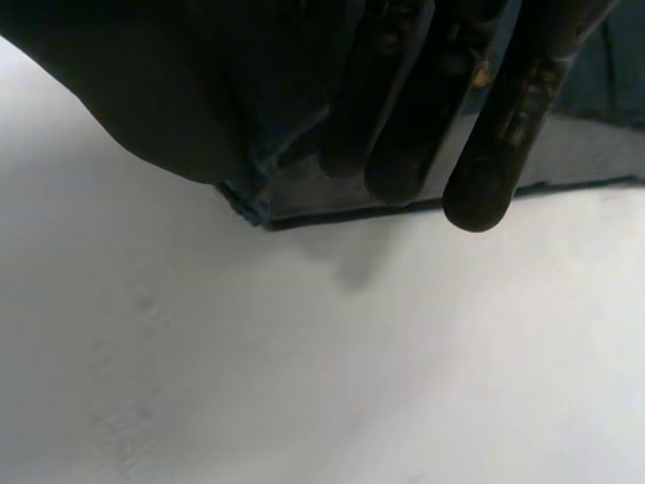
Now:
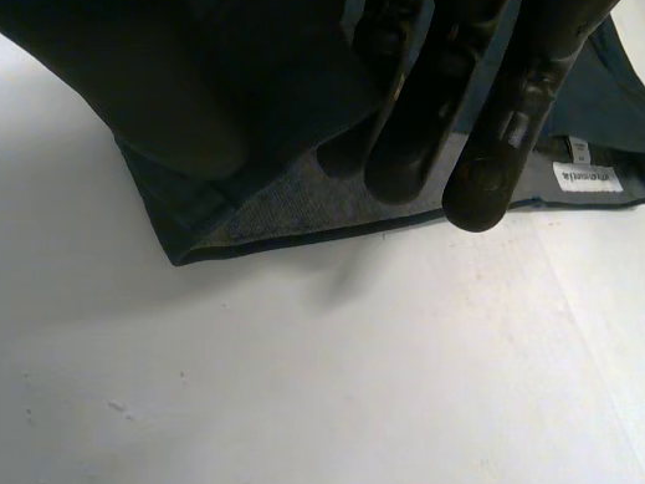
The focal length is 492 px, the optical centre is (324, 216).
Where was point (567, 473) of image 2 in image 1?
[473, 467]
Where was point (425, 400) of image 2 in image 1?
[326, 399]
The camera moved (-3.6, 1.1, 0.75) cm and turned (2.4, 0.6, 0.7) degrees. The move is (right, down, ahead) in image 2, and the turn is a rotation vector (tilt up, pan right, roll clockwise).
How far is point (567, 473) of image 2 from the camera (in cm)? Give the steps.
Same point in image 1: (473, 467)
Lens distortion: small
Corrected for the turn = (473, 467) rotated by (-2.4, -0.6, -0.7) degrees = (474, 491)
Parallax in x = 474 - 567 = -93 px
Pixels from centre = 474 - 324 = 150 px
Depth = (focal length * move right - pixels from centre * move ahead) / parallax = (492 * (-3.6) - 150 * 0.75) / (-93) = (-1771.2 - 112.5) / (-93) = -1883.7 / (-93) = 20.3 cm
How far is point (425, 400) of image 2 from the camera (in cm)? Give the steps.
Same point in image 1: (326, 399)
Lens distortion: small
Corrected for the turn = (326, 399) rotated by (-2.4, -0.6, -0.7) degrees = (323, 423)
Parallax in x = 323 - 425 = -102 px
Pixels from centre = 323 - 324 = -1 px
Depth = (focal length * move right - pixels from centre * move ahead) / parallax = (492 * (-3.6) - (-1) * 0.75) / (-102) = (-1771.2 - (-0.75)) / (-102) = -1770.45 / (-102) = 17.4 cm
